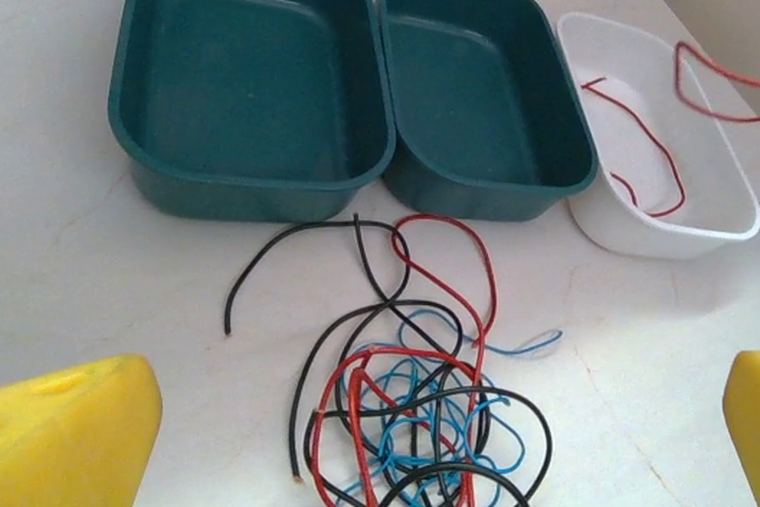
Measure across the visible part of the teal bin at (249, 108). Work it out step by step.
True span ≈ 16.3 cm
Opposite edges: (116, 51), (387, 96)
Span in pixels = √((387 − 116)² + (96 − 51)²) = 275 px
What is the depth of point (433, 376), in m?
0.327
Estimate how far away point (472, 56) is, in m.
0.545
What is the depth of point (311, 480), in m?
0.292
